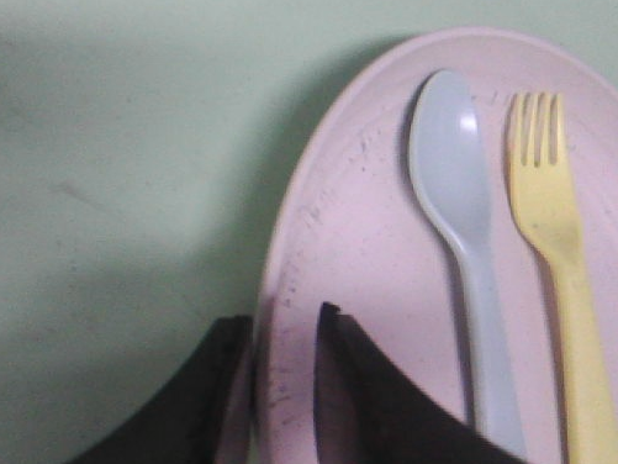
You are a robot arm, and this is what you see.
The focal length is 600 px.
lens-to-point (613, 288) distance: 24 cm
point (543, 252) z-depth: 21 cm
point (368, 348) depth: 11 cm
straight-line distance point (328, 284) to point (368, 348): 6 cm
